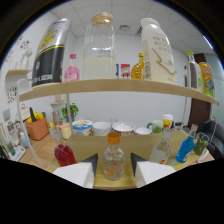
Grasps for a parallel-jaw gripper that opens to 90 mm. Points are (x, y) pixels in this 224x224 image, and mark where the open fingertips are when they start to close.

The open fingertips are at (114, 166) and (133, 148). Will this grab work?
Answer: No

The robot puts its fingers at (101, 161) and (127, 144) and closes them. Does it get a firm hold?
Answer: Yes

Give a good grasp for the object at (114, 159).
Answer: [[98, 153], [128, 153]]

